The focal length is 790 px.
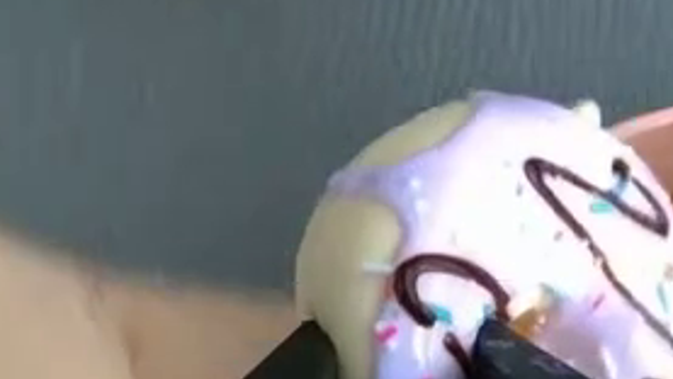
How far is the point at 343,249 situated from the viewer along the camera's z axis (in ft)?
0.337

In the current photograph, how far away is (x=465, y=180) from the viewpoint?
10.2 cm

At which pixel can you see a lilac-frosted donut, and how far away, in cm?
(564, 275), 10.1 cm

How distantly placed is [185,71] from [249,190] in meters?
0.031

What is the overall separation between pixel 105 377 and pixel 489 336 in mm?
128

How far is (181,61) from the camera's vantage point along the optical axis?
0.186 m

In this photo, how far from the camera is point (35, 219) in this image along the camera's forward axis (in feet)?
0.634

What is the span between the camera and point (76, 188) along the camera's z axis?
191 mm

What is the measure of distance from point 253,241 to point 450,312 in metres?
0.100

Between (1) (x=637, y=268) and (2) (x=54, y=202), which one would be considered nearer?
(1) (x=637, y=268)

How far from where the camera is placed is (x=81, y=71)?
0.618ft

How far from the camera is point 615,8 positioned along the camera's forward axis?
0.584ft

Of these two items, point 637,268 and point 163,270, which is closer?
point 637,268

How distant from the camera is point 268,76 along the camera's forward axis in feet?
0.607

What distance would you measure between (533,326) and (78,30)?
133 millimetres

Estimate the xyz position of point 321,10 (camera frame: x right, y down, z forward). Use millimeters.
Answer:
(-3, -41, 183)

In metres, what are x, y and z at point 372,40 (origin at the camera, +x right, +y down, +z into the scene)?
(0.008, -0.034, 0.183)
